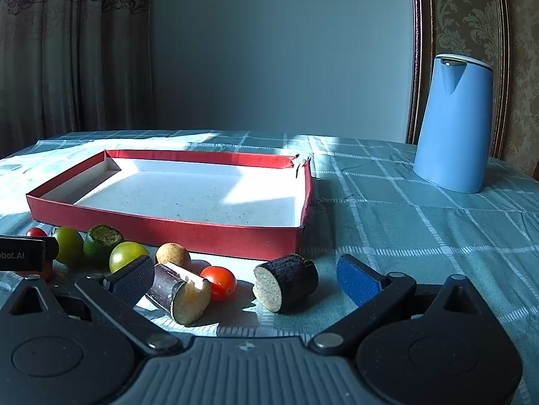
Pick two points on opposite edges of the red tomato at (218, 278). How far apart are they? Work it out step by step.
Physical size ≈ 2.5 cm
Edge pixels: (212, 266), (228, 298)
Size in the image = √((228 − 212)² + (298 − 266)²) = 36 px
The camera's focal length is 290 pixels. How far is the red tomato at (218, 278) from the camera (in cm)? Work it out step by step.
Depth = focal length × physical size / size in the image = 290 × 2.5 / 36 = 20.1 cm
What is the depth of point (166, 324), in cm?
16.7
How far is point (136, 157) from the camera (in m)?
0.43
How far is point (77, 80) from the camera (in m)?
0.95
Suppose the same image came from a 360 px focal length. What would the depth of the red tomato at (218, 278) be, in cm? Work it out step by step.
Depth = focal length × physical size / size in the image = 360 × 2.5 / 36 = 25.0 cm
